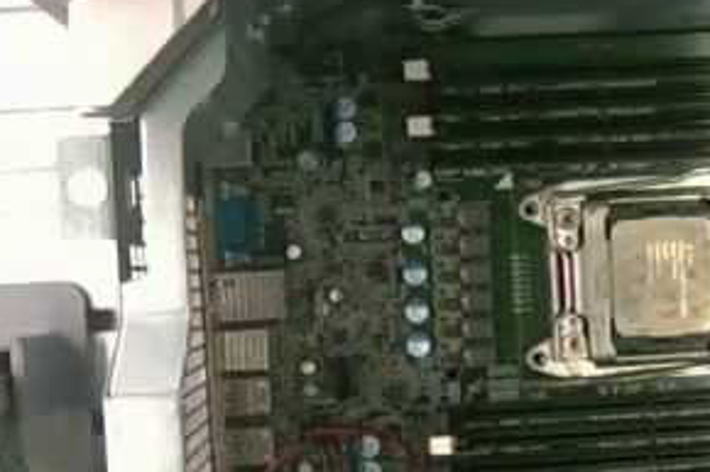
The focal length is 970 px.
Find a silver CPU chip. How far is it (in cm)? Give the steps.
Pixel: (657, 267)
Opposite edges: (653, 176), (662, 372)
Span in pixels = √((662 - 653)² + (372 - 176)²) = 196 px
Actual span ≈ 7.3 cm
Distance = focal length × actual span / span in pixels = 970 × 7.3 / 196 = 36.1 cm
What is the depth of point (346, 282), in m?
0.358
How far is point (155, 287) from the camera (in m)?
0.222
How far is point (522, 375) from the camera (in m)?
0.360
